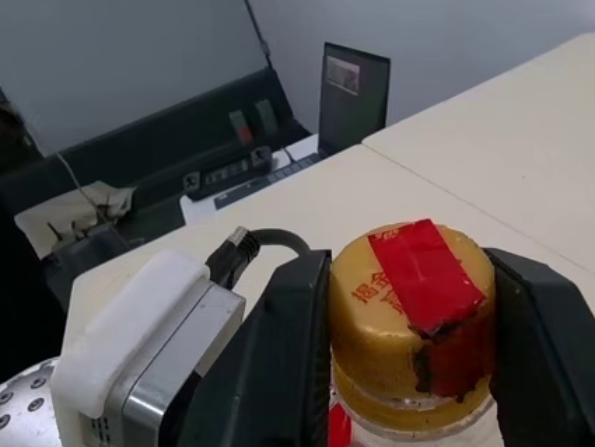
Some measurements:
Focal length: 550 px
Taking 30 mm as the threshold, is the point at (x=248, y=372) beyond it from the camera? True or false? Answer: True.
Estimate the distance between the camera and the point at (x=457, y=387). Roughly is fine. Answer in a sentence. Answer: The point at (x=457, y=387) is at a depth of 83 mm.
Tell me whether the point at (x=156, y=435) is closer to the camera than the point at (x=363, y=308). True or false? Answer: False.
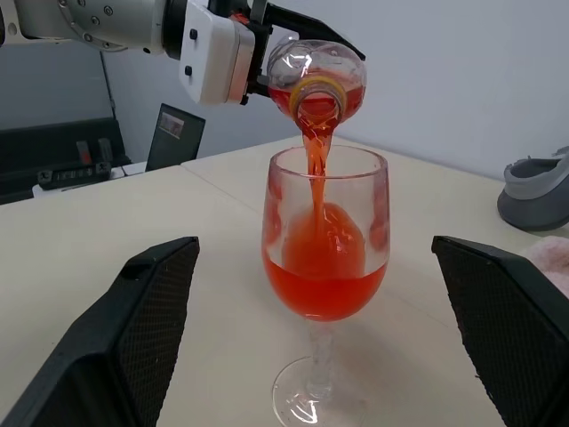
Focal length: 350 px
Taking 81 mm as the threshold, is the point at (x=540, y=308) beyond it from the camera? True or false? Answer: False.
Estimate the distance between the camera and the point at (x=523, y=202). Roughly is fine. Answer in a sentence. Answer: The point at (x=523, y=202) is at a depth of 438 mm.
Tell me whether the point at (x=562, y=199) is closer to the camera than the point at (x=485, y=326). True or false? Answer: False.
